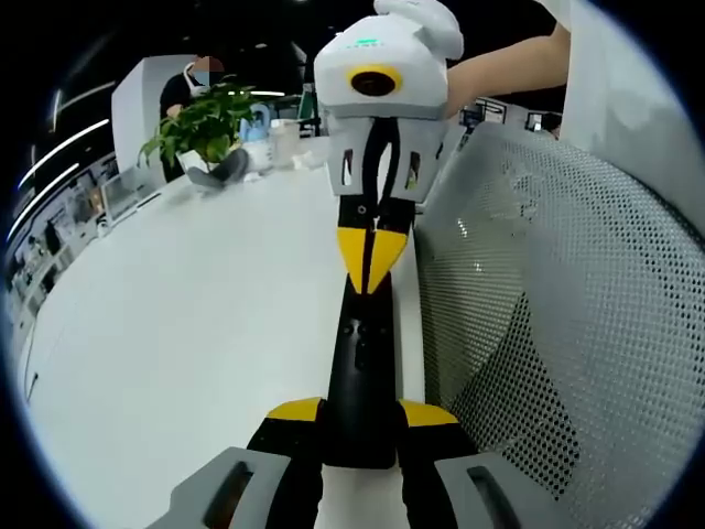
What's the distance to the surface at (523, 186) from the camera position? Roughly is fine.

15 centimeters

How far off is the surface at (511, 331) from whoever took this picture? Roughly is fine.

14 centimeters

Which of the black remote control at pixel (362, 364) or the potted plant at pixel (205, 128) is the shorter distance from the camera?

The black remote control

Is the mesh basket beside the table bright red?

No, it's grey.

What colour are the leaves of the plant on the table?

Green

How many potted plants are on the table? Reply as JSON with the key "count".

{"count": 1}

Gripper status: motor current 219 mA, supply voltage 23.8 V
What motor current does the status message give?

The motor current is 219 mA.

As seen in the photo, which lies farther from the camera: the surface at (243, 312) or the surface at (456, 193)?

The surface at (456, 193)

